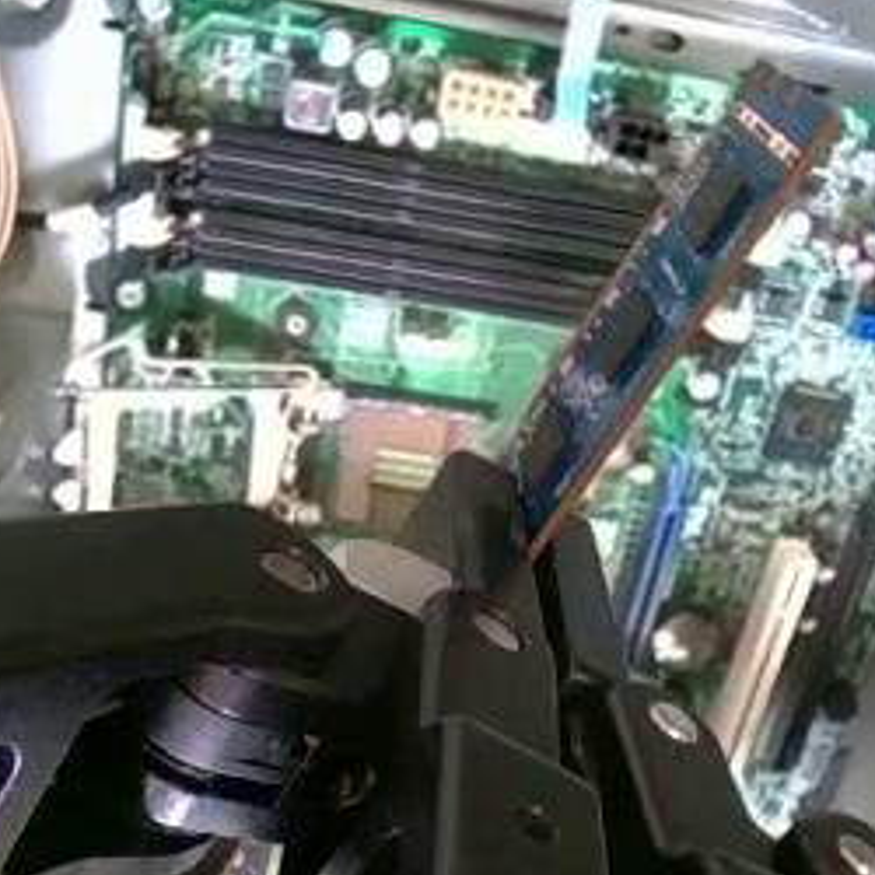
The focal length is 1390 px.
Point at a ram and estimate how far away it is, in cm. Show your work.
Pixel: (677, 281)
Edges: (523, 490), (803, 92)
Span in the image = √((803 - 523)² + (490 - 92)²) = 487 px
Real span ≈ 4.7 cm
Distance = focal length · real span / span in the image = 1390 · 4.7 / 487 = 13.4 cm
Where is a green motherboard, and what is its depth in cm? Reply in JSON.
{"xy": [869, 425], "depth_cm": 39.4}
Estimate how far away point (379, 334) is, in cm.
37.2
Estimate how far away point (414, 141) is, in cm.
33.4
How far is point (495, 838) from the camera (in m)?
0.09
